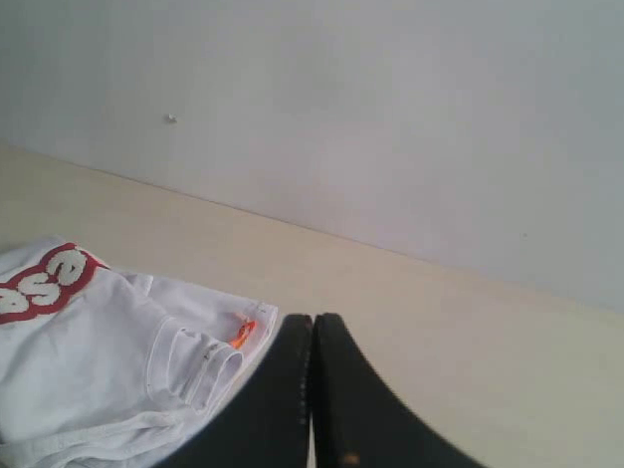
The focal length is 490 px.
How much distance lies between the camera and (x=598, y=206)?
0.61 m

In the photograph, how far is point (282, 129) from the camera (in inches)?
27.95

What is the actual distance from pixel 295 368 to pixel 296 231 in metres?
0.67

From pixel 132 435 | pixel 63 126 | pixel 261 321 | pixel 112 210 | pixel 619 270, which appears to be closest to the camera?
pixel 132 435

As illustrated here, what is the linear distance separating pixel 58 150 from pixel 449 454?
0.96 meters

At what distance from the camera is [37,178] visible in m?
0.81

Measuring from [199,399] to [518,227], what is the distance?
18.16 inches

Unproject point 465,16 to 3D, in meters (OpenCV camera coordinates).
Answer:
(0.176, -0.250, 0.558)

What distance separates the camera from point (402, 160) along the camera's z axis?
669 mm

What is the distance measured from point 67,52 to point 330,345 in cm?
84.5

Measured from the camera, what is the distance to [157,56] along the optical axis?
726mm

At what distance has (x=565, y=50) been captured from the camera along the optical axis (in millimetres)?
542

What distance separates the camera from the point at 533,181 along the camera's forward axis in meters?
0.62

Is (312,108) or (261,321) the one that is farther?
(312,108)

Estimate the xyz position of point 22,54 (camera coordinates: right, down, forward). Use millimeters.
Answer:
(-481, -299, 810)

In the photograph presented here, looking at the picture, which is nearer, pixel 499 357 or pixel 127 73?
pixel 499 357

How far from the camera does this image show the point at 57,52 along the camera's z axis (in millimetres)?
784

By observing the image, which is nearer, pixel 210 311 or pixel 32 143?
pixel 210 311

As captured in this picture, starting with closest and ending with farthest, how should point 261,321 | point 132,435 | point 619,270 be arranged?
point 132,435 → point 261,321 → point 619,270

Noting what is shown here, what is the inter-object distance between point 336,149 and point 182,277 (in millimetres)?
274

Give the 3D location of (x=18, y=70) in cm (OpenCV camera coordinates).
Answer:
(-49.8, -27.8, 82.9)

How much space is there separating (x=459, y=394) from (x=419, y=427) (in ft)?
1.58

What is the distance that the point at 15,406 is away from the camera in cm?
39.7
